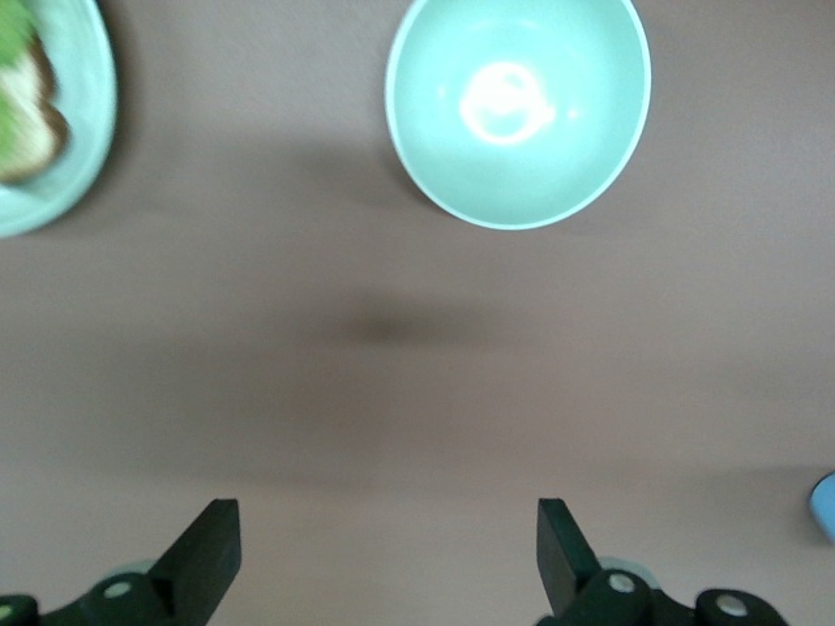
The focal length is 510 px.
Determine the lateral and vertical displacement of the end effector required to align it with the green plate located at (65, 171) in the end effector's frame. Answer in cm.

left by 19.9 centimeters; up by 13.7 centimeters

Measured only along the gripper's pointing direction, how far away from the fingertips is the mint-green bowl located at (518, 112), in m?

0.148 meters

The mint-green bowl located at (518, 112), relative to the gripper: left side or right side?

right

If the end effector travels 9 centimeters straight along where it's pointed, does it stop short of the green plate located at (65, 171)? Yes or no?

yes

